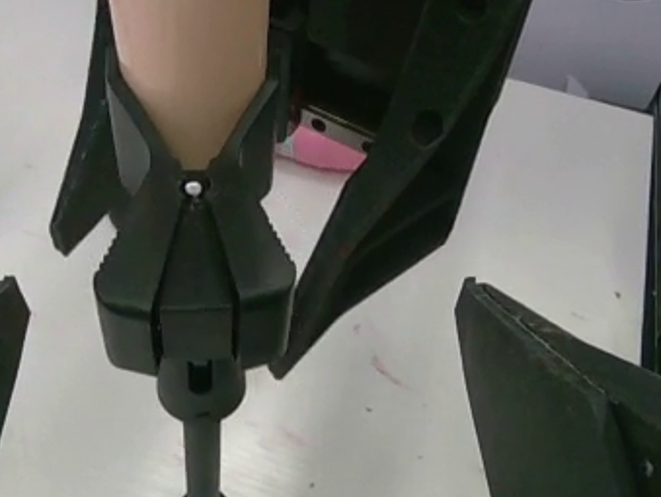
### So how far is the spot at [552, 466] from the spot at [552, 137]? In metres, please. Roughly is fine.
About 0.59 m

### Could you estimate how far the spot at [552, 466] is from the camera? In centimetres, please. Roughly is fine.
About 10 cm

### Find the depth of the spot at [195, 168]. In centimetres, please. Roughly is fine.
About 18 cm

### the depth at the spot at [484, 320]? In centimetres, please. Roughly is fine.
About 14 cm

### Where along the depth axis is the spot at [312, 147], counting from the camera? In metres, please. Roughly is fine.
About 0.58 m

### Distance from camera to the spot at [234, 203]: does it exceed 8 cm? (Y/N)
Y

